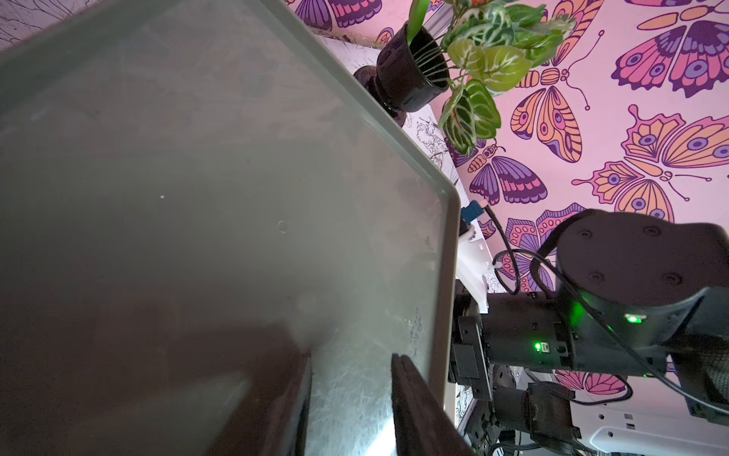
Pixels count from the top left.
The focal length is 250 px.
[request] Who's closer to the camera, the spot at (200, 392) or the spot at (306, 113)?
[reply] the spot at (200, 392)
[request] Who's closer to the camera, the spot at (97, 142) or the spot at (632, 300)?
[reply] the spot at (97, 142)
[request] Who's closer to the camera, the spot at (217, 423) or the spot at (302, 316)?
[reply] the spot at (217, 423)
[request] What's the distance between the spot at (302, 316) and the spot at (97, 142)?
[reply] 8.8 centimetres
